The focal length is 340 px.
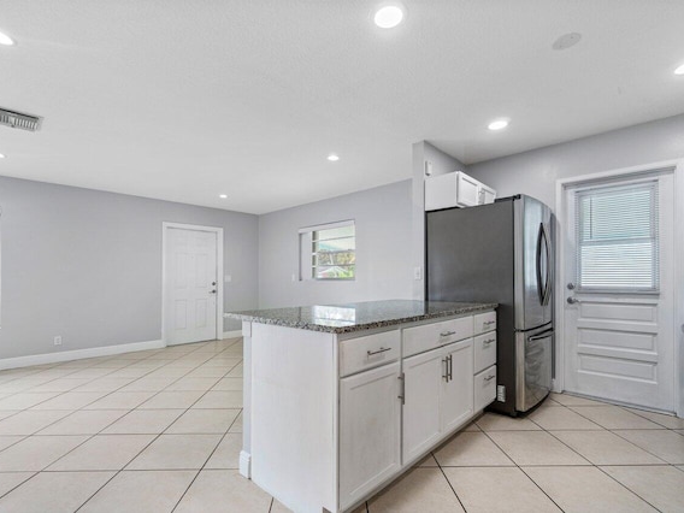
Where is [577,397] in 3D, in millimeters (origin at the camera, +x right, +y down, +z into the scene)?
(2171, 1305, 3143)

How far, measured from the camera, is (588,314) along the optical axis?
3176 millimetres

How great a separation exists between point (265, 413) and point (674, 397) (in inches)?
127

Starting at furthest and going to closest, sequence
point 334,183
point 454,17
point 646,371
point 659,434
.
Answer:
point 334,183, point 646,371, point 659,434, point 454,17

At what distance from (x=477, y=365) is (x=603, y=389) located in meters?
1.50

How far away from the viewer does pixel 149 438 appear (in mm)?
2384

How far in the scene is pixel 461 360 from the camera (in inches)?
91.6

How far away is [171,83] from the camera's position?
7.32 feet

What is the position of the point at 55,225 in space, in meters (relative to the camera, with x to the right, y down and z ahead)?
(-3.87, -0.42, 4.54)

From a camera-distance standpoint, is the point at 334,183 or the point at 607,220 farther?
the point at 334,183

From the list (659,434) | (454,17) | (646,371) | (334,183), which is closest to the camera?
(454,17)

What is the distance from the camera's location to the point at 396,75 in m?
2.17

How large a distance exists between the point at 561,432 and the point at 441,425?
1047 mm

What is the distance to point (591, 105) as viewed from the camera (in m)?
2.58

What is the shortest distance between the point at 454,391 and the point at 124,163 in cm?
404

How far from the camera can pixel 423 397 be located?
195cm

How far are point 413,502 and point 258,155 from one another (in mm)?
3267

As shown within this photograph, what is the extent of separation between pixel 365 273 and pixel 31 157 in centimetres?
415

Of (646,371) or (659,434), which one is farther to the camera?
(646,371)

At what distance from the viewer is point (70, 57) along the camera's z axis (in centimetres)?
194

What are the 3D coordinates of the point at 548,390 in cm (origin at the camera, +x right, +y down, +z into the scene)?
(189, 123, 312)

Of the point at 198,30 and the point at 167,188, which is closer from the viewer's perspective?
the point at 198,30

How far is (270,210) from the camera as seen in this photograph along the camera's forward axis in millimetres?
6509
